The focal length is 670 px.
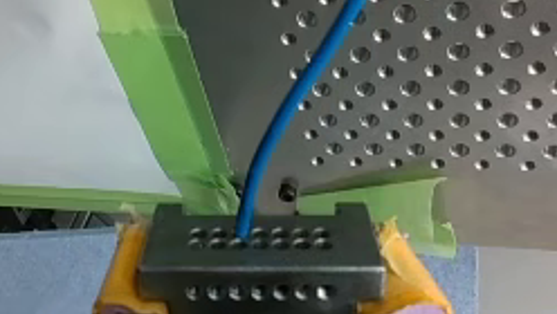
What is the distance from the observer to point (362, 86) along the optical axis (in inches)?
12.43

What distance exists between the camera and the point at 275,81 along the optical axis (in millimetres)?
320

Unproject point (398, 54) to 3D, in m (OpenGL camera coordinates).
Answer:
(0.052, 0.044, -0.294)

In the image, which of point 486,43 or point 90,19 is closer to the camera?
point 486,43

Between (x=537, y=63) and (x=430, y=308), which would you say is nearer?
(x=430, y=308)

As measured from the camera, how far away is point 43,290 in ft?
1.558

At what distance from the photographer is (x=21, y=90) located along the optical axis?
0.368 metres

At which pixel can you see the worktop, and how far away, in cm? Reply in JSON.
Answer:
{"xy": [555, 34], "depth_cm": 27.1}

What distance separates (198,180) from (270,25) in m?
0.131

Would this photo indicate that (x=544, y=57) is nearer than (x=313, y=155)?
Yes

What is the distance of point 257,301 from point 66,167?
335 mm

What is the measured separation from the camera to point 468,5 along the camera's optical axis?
0.268 metres

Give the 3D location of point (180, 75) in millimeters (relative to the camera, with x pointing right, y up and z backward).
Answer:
(-48, 40, -330)

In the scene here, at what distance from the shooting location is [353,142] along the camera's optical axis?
0.341 m

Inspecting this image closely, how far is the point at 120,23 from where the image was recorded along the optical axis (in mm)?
312

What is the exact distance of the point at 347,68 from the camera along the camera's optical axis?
0.998 ft

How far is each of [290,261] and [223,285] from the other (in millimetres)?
11

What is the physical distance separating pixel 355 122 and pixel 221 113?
0.069 m
